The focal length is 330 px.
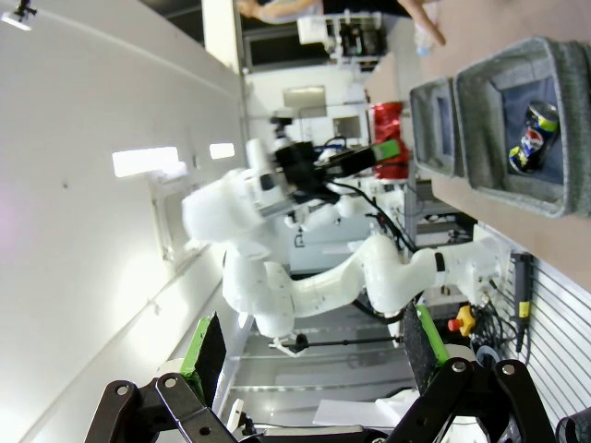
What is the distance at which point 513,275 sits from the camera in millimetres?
740

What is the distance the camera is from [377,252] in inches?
34.93

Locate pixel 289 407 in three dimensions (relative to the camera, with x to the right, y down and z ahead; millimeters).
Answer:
(-50, 1925, 3322)

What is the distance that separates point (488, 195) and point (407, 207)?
54.46 inches

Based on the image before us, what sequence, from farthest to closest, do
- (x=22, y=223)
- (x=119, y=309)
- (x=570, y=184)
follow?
1. (x=119, y=309)
2. (x=22, y=223)
3. (x=570, y=184)

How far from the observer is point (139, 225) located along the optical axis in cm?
244.6

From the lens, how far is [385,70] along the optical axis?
6.060 feet

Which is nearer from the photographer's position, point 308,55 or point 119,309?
point 119,309

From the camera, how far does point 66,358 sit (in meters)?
1.483

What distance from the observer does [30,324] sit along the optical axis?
1274 millimetres

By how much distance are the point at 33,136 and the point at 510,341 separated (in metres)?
2.243

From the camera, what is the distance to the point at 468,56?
0.598 m

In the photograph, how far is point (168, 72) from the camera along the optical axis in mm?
3052

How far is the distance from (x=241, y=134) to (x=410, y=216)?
4.511 m

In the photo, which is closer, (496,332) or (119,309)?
(496,332)

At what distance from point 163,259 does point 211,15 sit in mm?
5060

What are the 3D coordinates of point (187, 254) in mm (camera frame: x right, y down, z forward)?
(-1054, 244, 3245)

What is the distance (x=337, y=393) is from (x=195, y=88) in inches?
154.54

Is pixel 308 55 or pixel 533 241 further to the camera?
pixel 308 55

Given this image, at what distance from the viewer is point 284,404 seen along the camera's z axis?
132.77 inches

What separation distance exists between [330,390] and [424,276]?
311.0 cm

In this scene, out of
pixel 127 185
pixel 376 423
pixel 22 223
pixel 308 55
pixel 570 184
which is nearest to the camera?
pixel 570 184

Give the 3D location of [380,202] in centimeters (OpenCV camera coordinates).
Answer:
(55.8, -17.5, 212.8)
